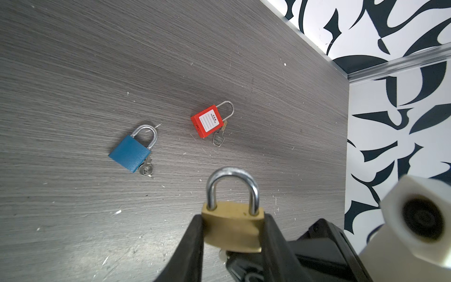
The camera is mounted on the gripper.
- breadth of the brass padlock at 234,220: 3.5 centimetres
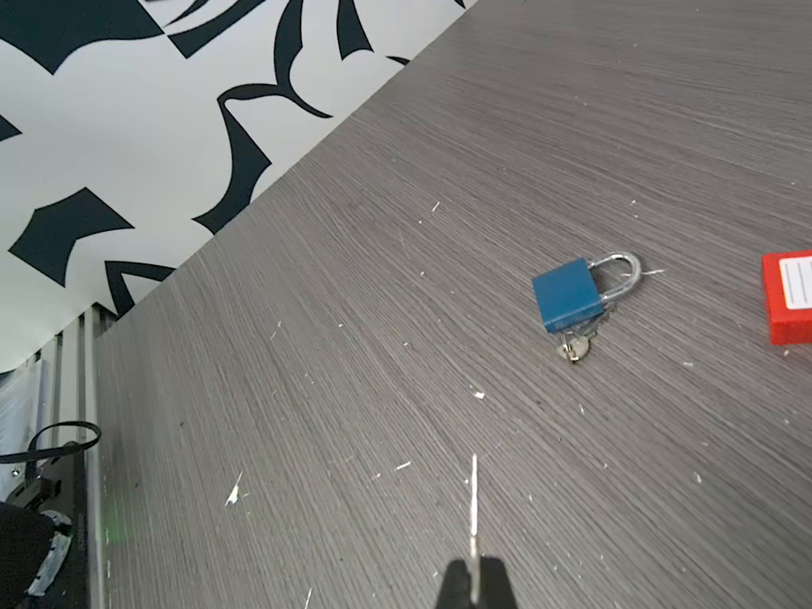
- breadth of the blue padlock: 3.6 centimetres
